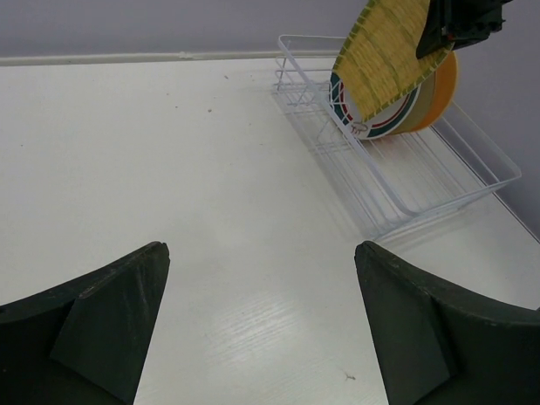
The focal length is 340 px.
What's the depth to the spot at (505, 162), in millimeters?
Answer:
From the viewpoint of this photo, the spot at (505, 162) is 730 mm away.
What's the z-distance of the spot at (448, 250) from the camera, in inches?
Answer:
The spot at (448, 250) sits 22.8 in from the camera.
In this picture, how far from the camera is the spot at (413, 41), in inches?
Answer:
The spot at (413, 41) appears at a camera distance of 18.8 in.
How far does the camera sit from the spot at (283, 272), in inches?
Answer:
Relative to the camera, the spot at (283, 272) sits at a depth of 18.1 in.
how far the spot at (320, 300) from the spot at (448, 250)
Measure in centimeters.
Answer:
Going straight from the spot at (320, 300) to the spot at (448, 250) covers 27.6 cm.
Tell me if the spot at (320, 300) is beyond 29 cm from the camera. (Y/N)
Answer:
Y
